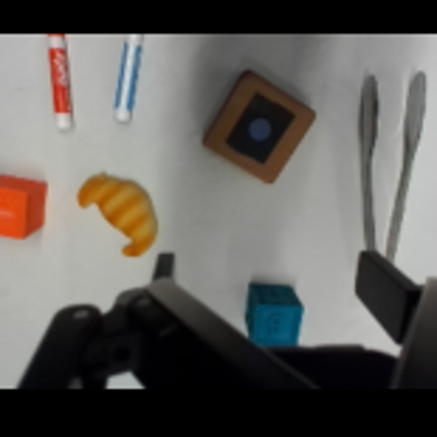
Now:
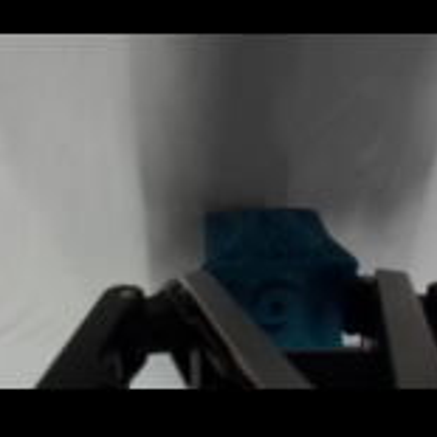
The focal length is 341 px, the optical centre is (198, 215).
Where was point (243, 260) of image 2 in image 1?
[265, 309]
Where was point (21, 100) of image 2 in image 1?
[183, 239]
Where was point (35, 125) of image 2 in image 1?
[186, 248]
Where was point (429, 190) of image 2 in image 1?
[331, 289]
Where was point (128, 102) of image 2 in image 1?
[223, 245]
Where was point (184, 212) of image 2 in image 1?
[235, 287]
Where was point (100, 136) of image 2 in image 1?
[209, 255]
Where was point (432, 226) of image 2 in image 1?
[333, 303]
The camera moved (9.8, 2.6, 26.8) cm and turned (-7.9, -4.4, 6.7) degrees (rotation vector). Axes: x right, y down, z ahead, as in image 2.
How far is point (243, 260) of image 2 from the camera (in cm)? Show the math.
Same point in image 1: (265, 309)
Lens distortion: small
Without the rotation = (265, 309) rotated by (7.9, 4.4, -6.7) degrees = (298, 252)
Shift in x = 298 - 243 = 55 px
Pixels from centre = 298 - 198 = 100 px
Depth = (focal length × move right - pixels from centre × move ahead) / shift = (341 × 9.8 - 100 × 26.8) / 55 = (3341.8 - 2680) / 55 = 661.8 / 55 = 12.0 cm
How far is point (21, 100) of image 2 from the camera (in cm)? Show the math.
Same point in image 1: (183, 239)
Lens distortion: small
Without the rotation = (183, 239) rotated by (7.9, 4.4, -6.7) degrees = (209, 192)
Shift in x = 209 - 21 = 188 px
Pixels from centre = 209 - 198 = 11 px
Depth = (focal length × move right - pixels from centre × move ahead) / shift = (341 × 9.8 - 11 × 26.8) / 188 = (3341.8 - 294.8) / 188 = 3047 / 188 = 16.2 cm
